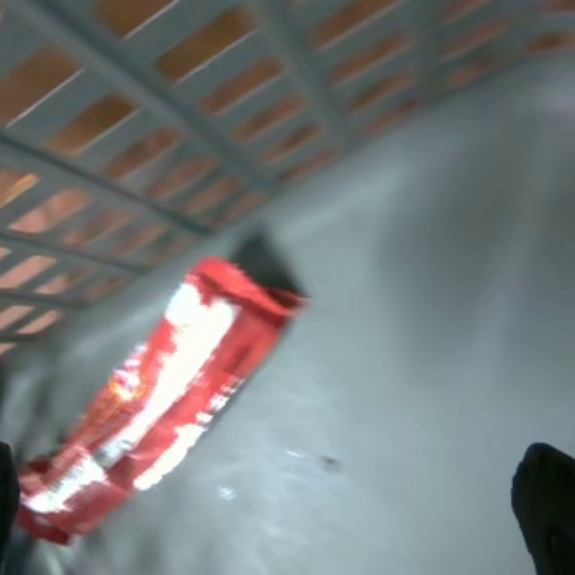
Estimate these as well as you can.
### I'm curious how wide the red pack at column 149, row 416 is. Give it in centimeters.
Best guess: 4.8 centimeters.

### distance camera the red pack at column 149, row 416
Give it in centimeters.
That's 23.0 centimeters.

